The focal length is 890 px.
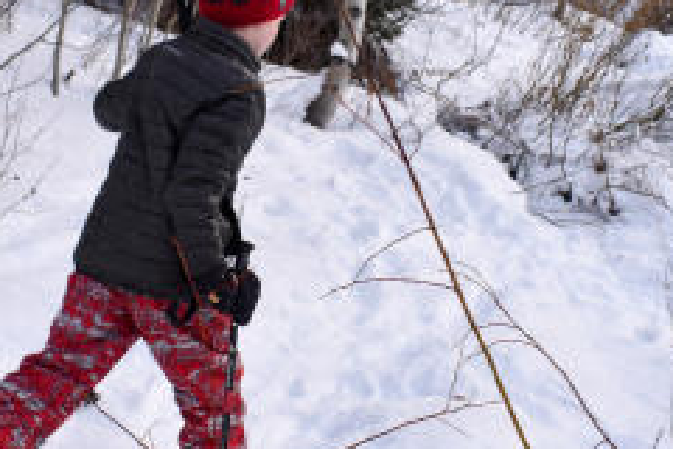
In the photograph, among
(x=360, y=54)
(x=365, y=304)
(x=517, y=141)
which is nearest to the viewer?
(x=360, y=54)

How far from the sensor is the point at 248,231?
174 inches

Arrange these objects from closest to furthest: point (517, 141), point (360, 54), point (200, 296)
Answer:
point (360, 54) < point (200, 296) < point (517, 141)

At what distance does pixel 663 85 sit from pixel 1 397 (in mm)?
5805

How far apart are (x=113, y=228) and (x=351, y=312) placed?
1.93 meters

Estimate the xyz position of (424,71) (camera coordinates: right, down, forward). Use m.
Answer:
(0.74, -1.30, 7.64)

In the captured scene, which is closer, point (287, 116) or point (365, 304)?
point (365, 304)

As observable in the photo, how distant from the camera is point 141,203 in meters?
2.00

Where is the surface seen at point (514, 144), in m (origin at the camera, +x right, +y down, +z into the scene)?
(1.19, -0.54, 6.08)

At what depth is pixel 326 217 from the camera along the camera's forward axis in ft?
15.7

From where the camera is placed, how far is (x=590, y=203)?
5.36 metres

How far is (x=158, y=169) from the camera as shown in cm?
197

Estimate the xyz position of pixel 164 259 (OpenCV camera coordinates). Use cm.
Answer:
(-39, 8, 199)

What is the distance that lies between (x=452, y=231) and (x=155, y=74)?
3041 mm

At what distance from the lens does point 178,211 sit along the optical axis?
193cm

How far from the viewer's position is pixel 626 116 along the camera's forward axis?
6522mm

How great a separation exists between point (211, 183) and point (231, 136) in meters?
0.11

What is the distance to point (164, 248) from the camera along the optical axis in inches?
78.4

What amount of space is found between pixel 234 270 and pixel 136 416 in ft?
3.20

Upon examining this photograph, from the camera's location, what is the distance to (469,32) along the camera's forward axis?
10.7 meters

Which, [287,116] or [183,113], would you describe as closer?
[183,113]

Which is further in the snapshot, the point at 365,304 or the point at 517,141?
the point at 517,141

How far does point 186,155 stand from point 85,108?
3.80 metres
